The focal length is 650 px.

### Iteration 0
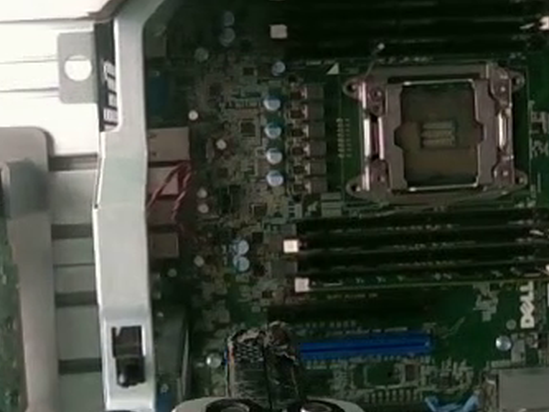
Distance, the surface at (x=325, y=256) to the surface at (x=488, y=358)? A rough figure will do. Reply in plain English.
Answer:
My estimate is 114 millimeters.
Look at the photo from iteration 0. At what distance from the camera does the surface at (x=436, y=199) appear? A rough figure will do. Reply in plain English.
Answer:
368 millimeters from the camera.

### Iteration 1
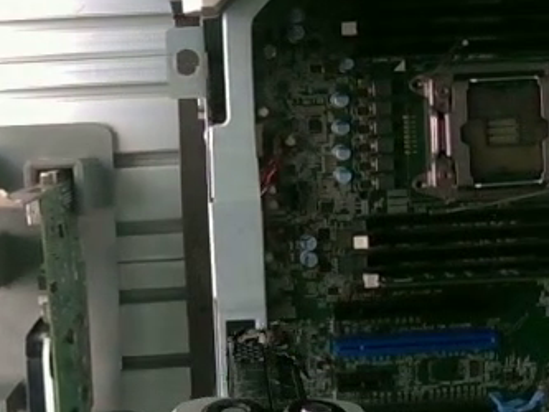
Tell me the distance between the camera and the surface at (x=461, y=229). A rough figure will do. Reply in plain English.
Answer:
Looks like 371 millimeters.
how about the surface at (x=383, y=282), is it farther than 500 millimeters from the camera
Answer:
no
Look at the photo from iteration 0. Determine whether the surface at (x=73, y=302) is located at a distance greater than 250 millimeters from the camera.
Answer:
yes

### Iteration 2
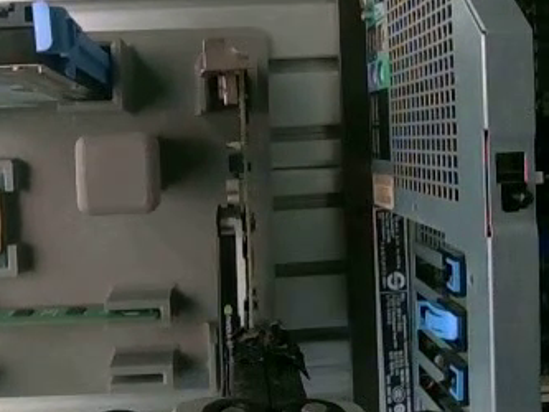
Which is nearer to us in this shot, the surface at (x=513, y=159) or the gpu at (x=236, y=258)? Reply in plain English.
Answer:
Looks like the surface at (x=513, y=159).

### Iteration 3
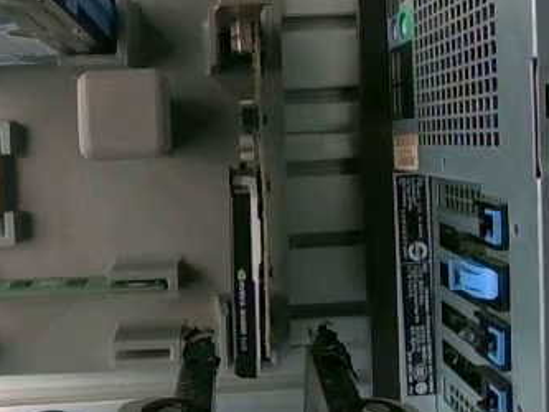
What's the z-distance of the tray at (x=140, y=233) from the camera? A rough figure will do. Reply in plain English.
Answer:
It's 350 millimeters away.
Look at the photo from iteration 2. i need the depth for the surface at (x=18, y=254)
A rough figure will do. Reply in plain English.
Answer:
That's 357 millimeters.
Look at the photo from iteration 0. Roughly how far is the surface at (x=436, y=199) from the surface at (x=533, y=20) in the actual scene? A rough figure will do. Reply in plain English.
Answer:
That's roughly 112 millimeters.
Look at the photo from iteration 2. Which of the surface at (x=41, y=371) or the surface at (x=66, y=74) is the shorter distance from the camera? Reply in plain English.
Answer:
the surface at (x=66, y=74)
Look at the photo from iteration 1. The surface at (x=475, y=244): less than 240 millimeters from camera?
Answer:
no
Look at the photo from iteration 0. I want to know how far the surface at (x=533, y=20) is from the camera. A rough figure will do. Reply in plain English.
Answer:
Approximately 358 millimeters.
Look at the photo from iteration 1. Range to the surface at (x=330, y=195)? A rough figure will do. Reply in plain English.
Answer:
The depth is 365 millimeters.
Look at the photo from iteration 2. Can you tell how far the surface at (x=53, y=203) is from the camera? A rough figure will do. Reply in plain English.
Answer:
365 millimeters.
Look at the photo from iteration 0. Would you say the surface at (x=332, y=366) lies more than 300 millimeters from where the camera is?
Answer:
yes
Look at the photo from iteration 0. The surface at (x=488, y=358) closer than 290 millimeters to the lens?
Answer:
no
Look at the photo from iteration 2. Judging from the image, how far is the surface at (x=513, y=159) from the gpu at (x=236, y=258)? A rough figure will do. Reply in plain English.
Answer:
Best guess: 133 millimeters.
